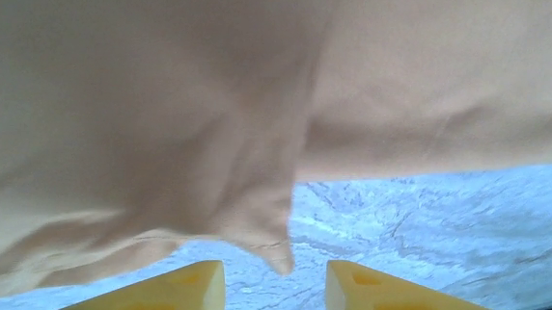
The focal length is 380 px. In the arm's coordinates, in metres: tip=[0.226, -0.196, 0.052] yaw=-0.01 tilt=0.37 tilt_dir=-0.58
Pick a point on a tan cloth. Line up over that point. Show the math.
Tan cloth: at (166, 65)
Going straight down, the gripper lands at: (243, 197)
Error right in the image ≈ -0.015 m
Error up in the image ≈ 0.042 m
Image right, in the arm's axes = (cos(yaw), sin(yaw)) = (cos(-0.01), sin(-0.01)) = (1.000, -0.010)
Image up, in the arm's axes = (-sin(yaw), cos(yaw)) = (0.010, 1.000)
Move = error right * image right + error up * image up = -0.015 * (1.000, -0.010) + 0.042 * (0.010, 1.000) = (-0.015, 0.042) m
New position = tip + move = (0.226, -0.196) + (-0.015, 0.042) = (0.211, -0.154) m
Distance to move = sqrt((-0.015)^2 + 0.042^2) = 0.045 m
Lined up to begin with (within 0.02 m)? 0.045 >= 0.02, so no
